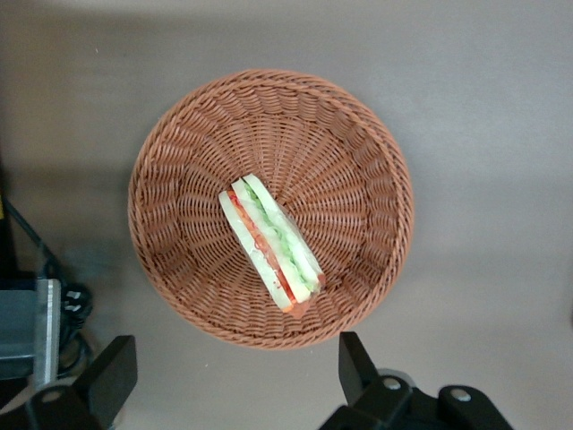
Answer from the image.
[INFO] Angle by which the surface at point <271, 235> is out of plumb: 42 deg
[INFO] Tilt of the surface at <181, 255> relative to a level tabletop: 56 deg
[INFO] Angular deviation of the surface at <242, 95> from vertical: 31 deg
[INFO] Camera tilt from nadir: 12 deg
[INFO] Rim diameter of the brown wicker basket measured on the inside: 273 millimeters
